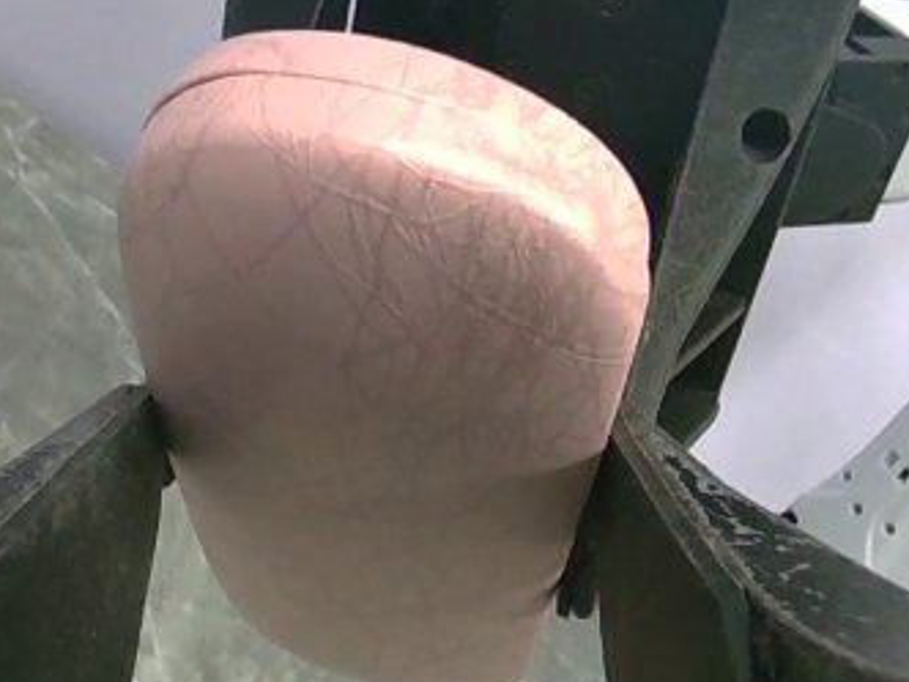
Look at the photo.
Question: How long is a straight line from the fingertips to the tan-pink oblong case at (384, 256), in cm?
Answer: around 4.7 cm

